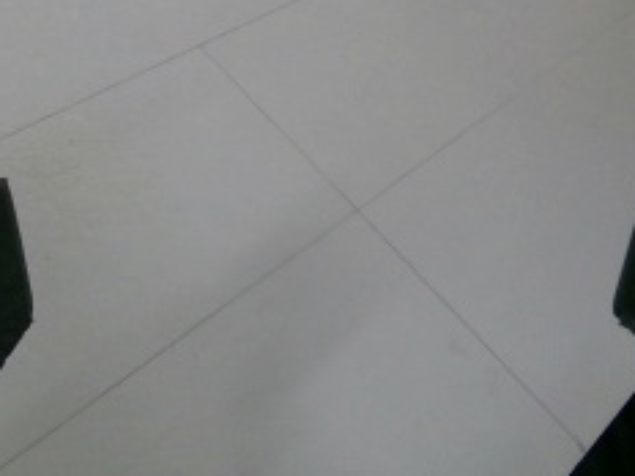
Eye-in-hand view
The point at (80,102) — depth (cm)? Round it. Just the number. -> 21
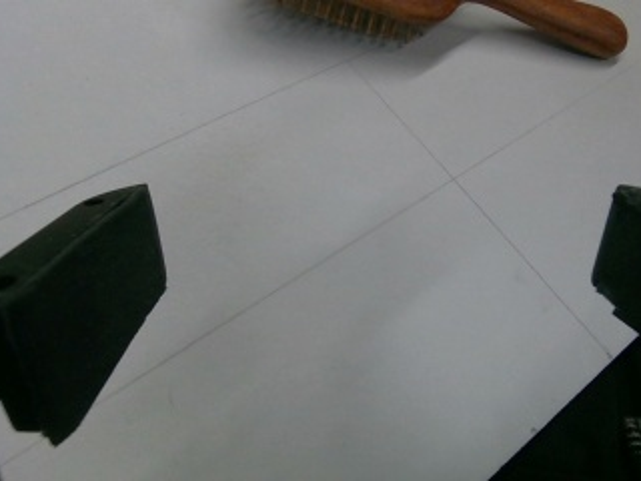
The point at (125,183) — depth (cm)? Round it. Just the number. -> 21
